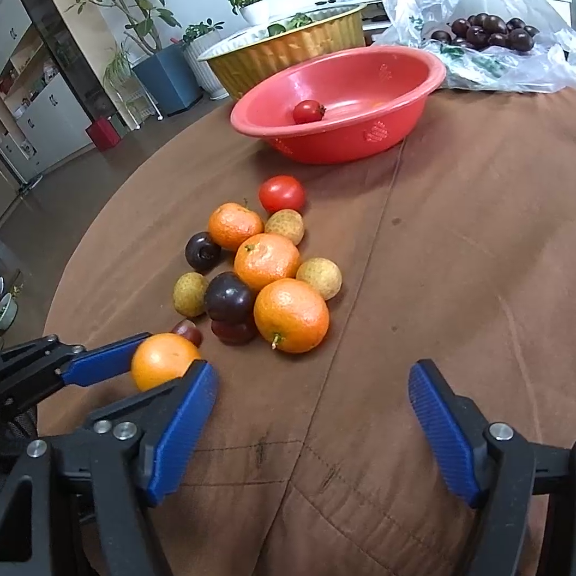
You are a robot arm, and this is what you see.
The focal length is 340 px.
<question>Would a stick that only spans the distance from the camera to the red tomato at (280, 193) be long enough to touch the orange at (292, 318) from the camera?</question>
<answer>yes</answer>
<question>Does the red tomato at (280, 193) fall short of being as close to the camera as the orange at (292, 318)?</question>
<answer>yes</answer>
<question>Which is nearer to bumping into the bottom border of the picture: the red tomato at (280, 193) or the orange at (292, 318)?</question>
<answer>the orange</answer>
